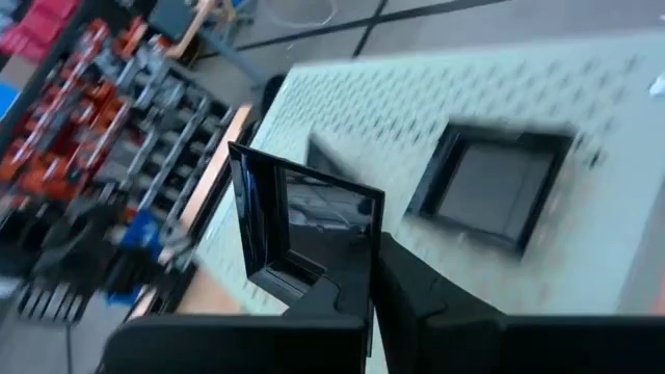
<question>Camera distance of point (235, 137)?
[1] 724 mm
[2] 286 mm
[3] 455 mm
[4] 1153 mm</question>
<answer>1</answer>
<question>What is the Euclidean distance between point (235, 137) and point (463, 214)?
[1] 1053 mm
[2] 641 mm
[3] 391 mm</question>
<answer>2</answer>
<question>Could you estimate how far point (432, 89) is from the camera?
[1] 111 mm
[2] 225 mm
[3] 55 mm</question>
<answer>2</answer>
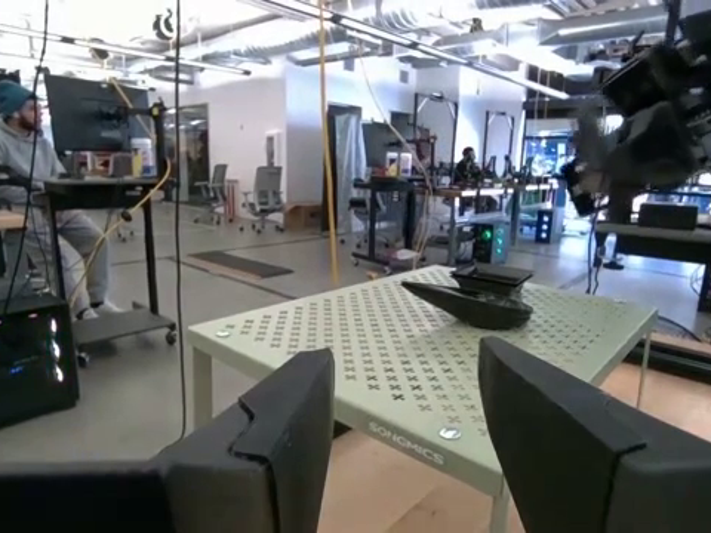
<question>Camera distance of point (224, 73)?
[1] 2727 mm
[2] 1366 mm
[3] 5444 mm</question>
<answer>3</answer>
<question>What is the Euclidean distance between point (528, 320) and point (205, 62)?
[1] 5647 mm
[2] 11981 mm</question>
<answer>1</answer>
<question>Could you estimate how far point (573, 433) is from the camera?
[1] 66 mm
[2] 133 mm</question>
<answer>1</answer>
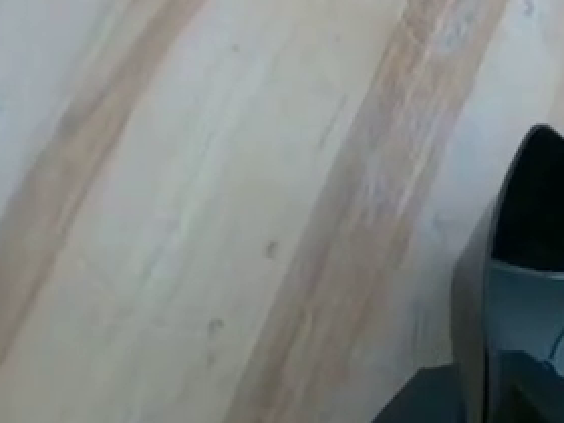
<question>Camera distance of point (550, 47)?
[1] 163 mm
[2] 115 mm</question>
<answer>1</answer>
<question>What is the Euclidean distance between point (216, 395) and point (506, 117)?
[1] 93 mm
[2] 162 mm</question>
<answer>1</answer>
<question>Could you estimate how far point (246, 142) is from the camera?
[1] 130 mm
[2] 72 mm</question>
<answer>1</answer>
